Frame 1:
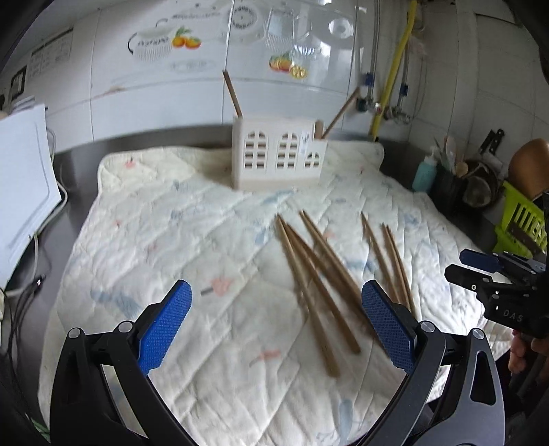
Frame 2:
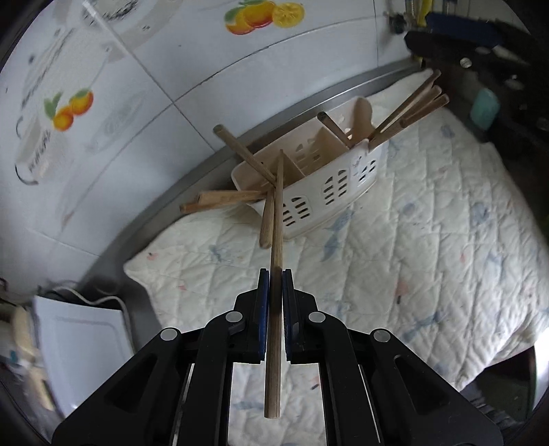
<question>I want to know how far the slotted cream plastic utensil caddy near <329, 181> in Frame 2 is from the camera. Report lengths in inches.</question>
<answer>9.2</answer>
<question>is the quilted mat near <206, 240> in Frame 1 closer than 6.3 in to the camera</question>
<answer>no</answer>
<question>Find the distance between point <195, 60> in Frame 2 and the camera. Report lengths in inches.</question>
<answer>6.7</answer>
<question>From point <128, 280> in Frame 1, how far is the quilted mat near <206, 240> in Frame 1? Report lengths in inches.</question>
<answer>4.6</answer>
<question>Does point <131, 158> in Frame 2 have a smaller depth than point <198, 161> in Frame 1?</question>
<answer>yes</answer>
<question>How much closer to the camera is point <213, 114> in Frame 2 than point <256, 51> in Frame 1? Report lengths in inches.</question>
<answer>4.6</answer>
